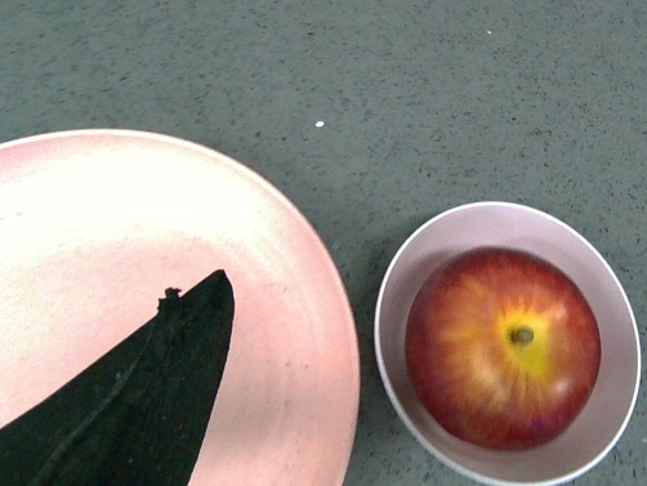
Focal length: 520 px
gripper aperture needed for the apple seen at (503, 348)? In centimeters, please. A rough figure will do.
Around 8 cm.
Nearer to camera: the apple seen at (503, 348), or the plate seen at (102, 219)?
The apple.
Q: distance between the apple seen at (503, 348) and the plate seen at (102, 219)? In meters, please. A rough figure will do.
Around 0.19 m.
